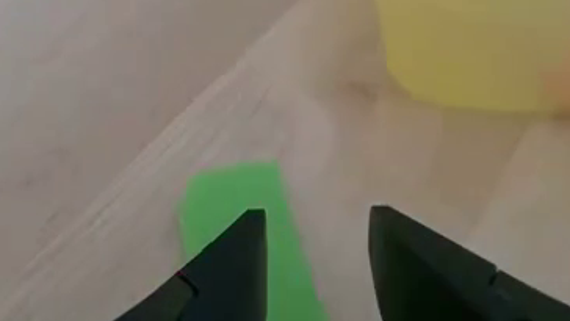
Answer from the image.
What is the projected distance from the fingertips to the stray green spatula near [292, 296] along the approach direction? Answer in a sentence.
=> The approach depth from the fingertips to the stray green spatula near [292, 296] is about 0.6 inches.
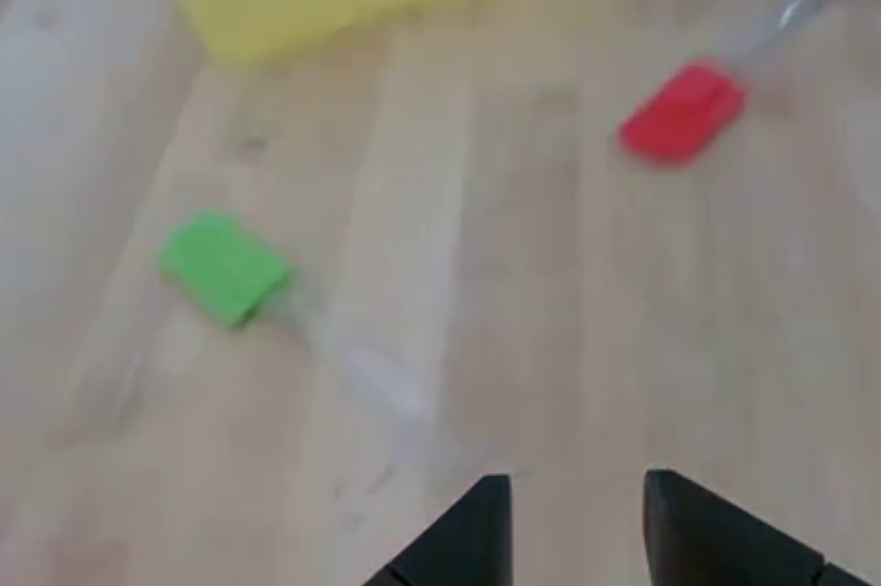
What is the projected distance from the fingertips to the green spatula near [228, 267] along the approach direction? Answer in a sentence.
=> The approach depth from the fingertips to the green spatula near [228, 267] is about 7.3 inches.
